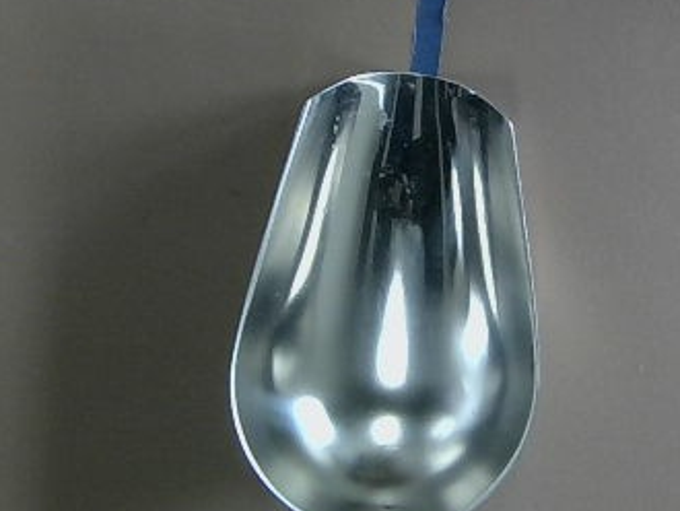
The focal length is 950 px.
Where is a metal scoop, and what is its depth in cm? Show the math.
Position in the image: (384, 369)
Opposite edges: (243, 312), (533, 390)
Size in pixels = √((533 − 243)² + (390 − 312)²) = 300 px
Actual size ≈ 9.8 cm
Distance = focal length × actual size ÷ size in pixels = 950 × 9.8 ÷ 300 = 31.0 cm
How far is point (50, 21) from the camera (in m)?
0.336
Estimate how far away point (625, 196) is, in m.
0.342
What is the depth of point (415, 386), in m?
0.315
